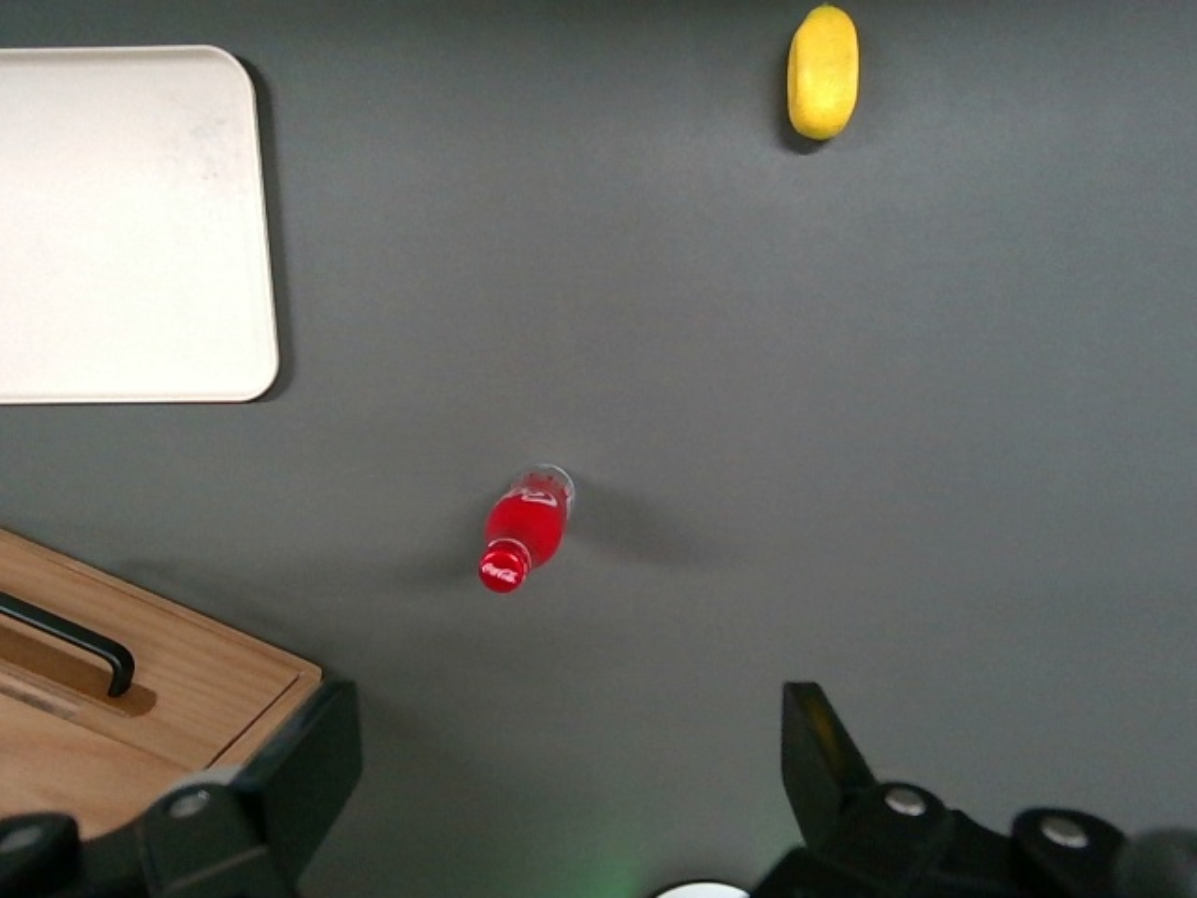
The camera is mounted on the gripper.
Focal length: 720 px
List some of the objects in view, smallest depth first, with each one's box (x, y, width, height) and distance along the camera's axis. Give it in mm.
1. red Coca-Cola bottle: [479, 464, 95, 129]; 473 mm
2. yellow fruit: [787, 6, 71, 134]; 505 mm
3. wooden drawer box: [0, 531, 322, 307]; 548 mm
4. white tray: [0, 47, 277, 355]; 584 mm

